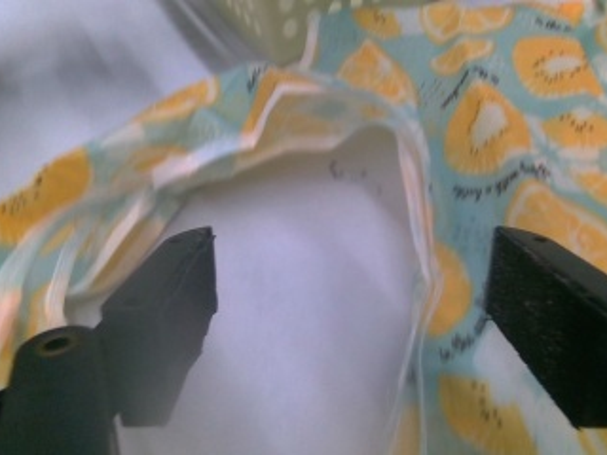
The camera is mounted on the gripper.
Give me the depth of pixel (556, 173). (Unit: centimetres)
Answer: It's roughly 16.6 cm from the lens.
Depth reading at pixel (401, 46) (centimetres)?
Answer: Looks like 21.4 cm.
Report the depth value at pixel (499, 205). (Unit: centimetres)
Answer: It's roughly 16.1 cm from the lens.
